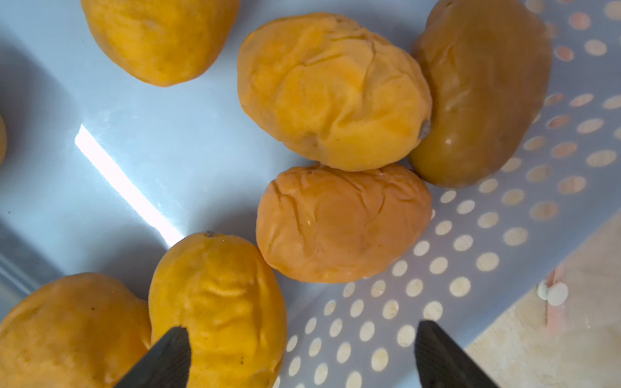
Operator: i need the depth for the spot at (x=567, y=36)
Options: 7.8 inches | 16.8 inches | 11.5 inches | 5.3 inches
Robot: 5.3 inches
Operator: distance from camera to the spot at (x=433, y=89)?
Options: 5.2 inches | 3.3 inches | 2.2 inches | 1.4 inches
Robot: 5.2 inches
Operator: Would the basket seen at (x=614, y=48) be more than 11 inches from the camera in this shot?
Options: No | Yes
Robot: No
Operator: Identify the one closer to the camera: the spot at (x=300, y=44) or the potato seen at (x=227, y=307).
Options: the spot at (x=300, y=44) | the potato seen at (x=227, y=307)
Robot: the spot at (x=300, y=44)
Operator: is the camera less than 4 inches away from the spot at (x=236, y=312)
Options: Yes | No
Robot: No
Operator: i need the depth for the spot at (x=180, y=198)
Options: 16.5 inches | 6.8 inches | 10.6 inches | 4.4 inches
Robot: 6.8 inches
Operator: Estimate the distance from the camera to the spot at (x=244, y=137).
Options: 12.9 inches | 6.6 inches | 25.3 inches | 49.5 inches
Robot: 6.6 inches
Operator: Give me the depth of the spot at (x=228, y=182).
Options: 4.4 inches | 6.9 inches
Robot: 6.9 inches
